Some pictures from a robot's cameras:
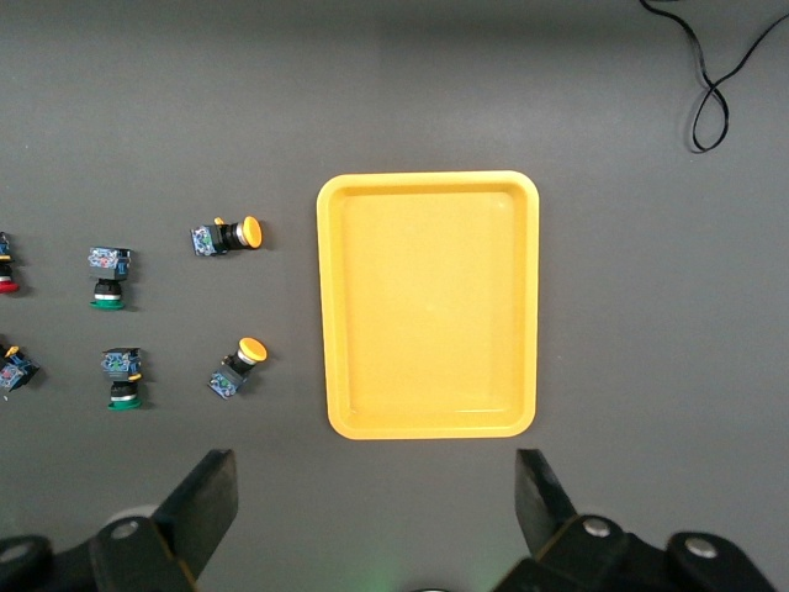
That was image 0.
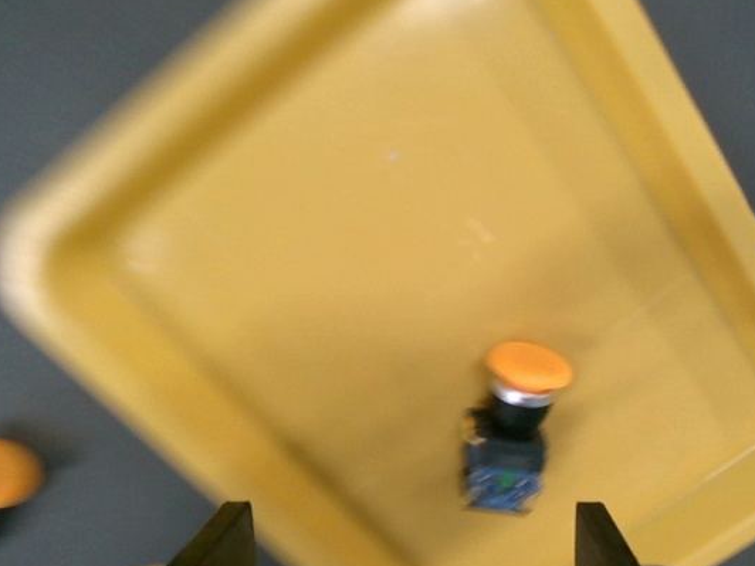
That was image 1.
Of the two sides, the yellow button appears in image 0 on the left.
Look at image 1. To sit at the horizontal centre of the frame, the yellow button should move left.
